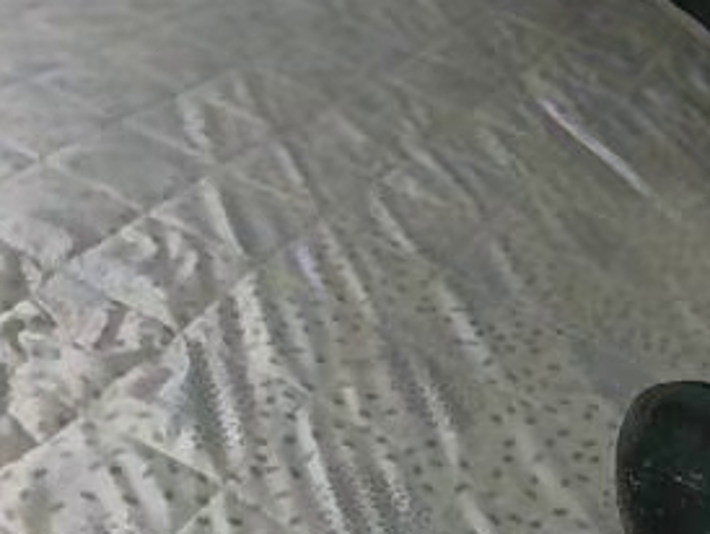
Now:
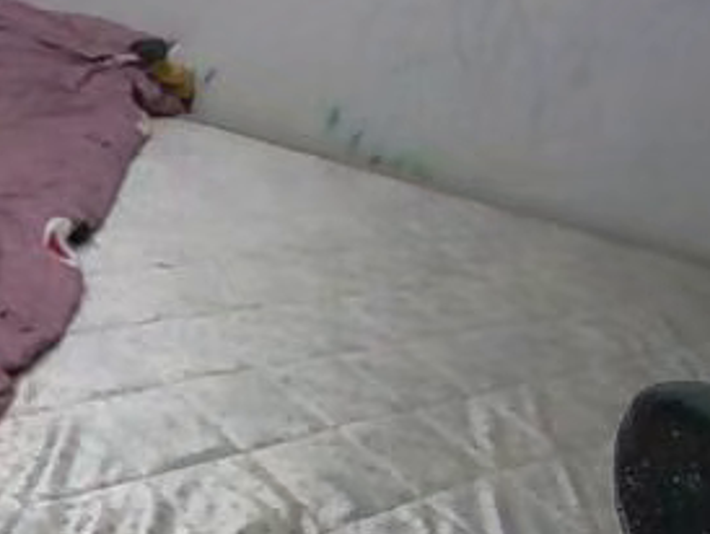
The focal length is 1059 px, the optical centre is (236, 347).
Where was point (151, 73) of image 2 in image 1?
out of view
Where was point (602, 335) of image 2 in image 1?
[304, 0]
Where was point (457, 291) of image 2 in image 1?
out of view
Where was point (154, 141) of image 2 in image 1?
out of view
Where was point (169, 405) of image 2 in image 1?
out of view
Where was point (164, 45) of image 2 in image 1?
out of view
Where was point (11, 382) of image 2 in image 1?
out of view
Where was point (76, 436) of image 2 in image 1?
out of view
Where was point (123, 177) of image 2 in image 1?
out of view
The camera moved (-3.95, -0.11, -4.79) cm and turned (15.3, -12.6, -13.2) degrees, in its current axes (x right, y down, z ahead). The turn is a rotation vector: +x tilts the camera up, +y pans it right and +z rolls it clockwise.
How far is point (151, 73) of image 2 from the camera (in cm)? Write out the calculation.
In image 1: out of view, so can't triangulate
Depth by eye ≈ 142.0 cm
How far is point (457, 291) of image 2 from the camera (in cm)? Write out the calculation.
In image 1: out of view, so can't triangulate
Depth by eye ≈ 118.8 cm
